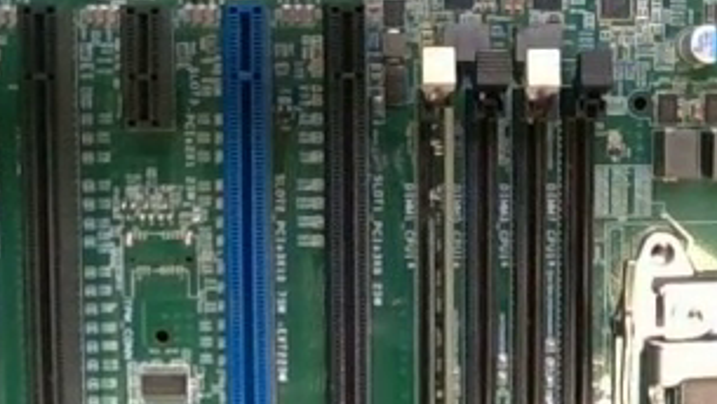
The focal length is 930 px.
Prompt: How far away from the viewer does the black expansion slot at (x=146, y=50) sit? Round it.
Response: Roughly 19 centimetres

